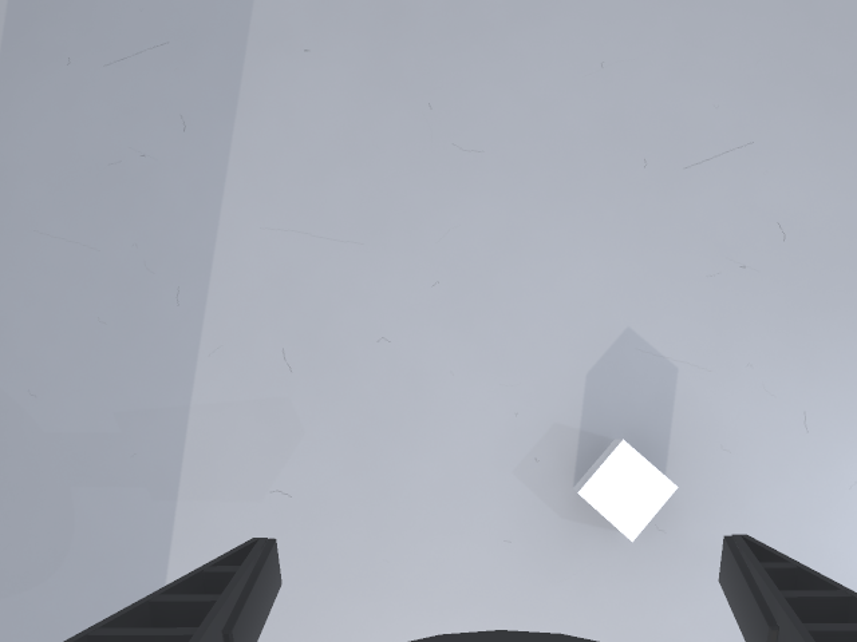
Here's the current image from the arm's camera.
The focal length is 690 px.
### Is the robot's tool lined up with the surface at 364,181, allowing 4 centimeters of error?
No.

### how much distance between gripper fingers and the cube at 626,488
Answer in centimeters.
11.0 centimeters.

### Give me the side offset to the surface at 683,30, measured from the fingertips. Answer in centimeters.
Right 8.0 centimeters.

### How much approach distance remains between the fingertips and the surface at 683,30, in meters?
0.205 meters.

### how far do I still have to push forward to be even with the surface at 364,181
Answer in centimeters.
17.8 centimeters.

